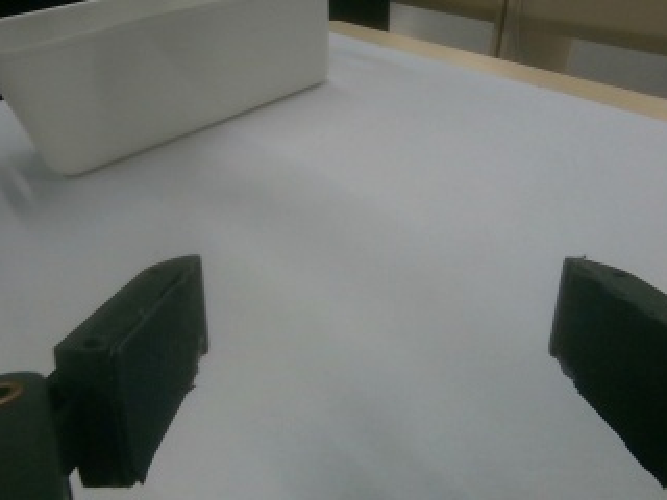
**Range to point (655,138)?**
About 13.1 inches

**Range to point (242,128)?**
About 15.2 inches

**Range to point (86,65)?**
About 12.1 inches

